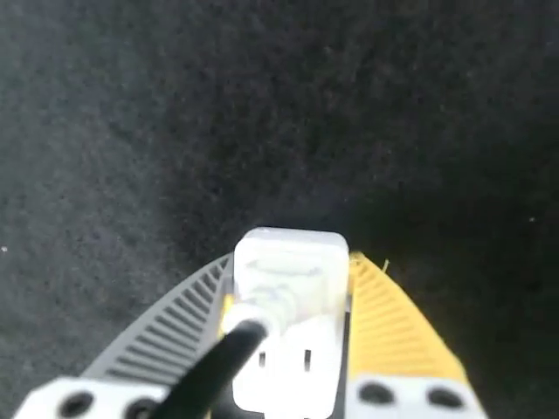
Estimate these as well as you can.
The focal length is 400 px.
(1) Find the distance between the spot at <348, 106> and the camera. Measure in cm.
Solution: approx. 12.5cm
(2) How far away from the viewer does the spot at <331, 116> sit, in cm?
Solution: approx. 12.6cm
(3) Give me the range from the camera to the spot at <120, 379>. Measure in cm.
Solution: approx. 8.0cm
